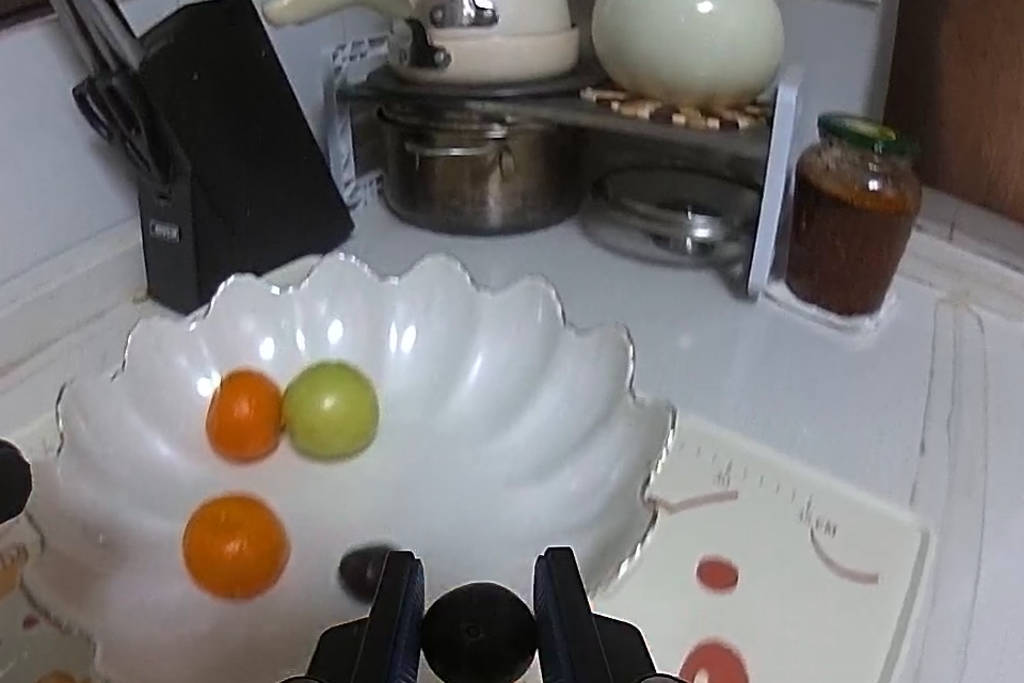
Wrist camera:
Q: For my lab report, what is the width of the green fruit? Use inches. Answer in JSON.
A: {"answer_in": 1.9}
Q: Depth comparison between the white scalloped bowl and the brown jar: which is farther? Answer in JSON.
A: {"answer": "brown jar"}
